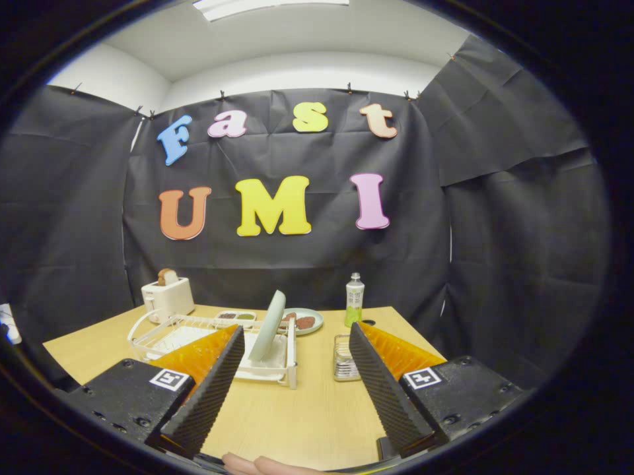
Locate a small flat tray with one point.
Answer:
(236, 317)

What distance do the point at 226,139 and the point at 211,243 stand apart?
63.1 cm

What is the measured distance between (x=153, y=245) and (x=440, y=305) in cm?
154.9

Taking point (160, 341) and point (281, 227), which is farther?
point (281, 227)

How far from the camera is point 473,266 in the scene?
2.466 feet

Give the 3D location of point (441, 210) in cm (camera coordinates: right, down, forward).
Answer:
(64.4, -16.0, 95.1)

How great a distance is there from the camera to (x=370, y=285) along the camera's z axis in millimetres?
937

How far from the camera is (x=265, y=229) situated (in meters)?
0.932

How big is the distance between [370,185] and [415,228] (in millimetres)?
323

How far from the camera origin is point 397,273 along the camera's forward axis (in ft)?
3.103

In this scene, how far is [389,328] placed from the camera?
590mm

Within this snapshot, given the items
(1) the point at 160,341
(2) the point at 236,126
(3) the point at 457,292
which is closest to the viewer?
(1) the point at 160,341

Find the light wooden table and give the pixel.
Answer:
(292, 415)

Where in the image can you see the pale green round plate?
[267, 326]

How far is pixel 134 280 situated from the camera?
0.848m

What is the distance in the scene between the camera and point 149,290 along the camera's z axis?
0.534 metres

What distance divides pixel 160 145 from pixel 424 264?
1649 mm

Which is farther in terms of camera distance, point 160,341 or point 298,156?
point 298,156

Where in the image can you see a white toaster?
(168, 298)

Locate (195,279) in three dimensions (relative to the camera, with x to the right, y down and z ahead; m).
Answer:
(-0.584, 0.232, 0.894)

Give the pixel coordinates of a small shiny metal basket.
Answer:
(342, 359)

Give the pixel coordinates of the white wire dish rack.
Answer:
(179, 333)

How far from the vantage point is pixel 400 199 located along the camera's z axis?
0.969 meters
